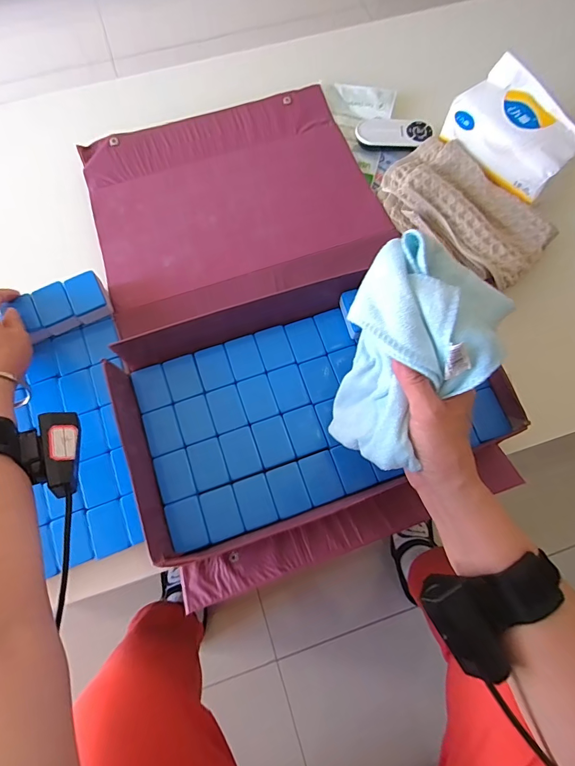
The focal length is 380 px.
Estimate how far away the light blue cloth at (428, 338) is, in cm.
31.2
